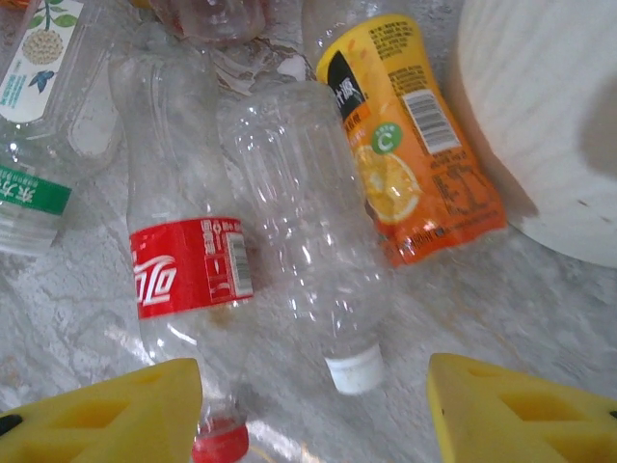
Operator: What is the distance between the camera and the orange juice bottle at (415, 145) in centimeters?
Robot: about 18.2 centimetres
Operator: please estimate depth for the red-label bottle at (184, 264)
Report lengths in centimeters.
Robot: about 18.3 centimetres
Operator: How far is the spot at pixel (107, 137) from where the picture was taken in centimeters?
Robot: about 24.8 centimetres
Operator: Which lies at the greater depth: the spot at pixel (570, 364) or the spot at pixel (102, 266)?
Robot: the spot at pixel (102, 266)
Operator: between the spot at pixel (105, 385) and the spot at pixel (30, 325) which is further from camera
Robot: the spot at pixel (30, 325)
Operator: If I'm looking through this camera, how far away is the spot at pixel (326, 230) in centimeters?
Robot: about 19.2 centimetres
